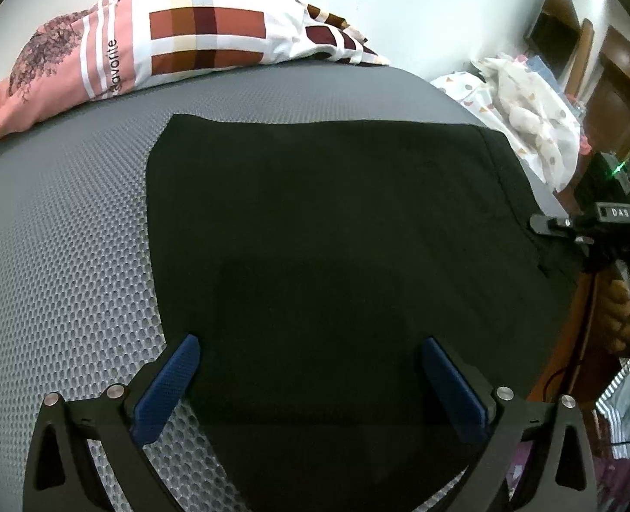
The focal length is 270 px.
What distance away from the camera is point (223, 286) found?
12.6 cm

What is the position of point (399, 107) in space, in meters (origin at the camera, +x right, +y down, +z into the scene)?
(0.125, -0.218, 0.336)

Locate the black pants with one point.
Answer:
[331,241]

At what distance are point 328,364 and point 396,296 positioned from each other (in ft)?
0.168

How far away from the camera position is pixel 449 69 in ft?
2.355

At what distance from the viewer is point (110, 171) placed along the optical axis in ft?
0.545

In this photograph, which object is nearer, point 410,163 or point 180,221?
point 180,221

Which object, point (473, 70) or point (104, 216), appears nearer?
point (104, 216)

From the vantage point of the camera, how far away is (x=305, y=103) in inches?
10.85

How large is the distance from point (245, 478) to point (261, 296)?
0.284ft

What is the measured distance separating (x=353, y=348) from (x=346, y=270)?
1.61 inches

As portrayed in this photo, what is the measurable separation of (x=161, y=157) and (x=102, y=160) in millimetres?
72

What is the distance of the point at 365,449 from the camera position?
0.094 metres

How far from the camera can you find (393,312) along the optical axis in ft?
0.430

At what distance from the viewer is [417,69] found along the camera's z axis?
66.9cm

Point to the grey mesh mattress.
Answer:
(58, 241)

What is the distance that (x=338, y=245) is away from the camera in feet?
0.481

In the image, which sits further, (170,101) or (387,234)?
(170,101)

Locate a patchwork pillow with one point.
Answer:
(157, 38)

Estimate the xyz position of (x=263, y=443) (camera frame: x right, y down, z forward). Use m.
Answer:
(-0.022, 0.079, 0.091)
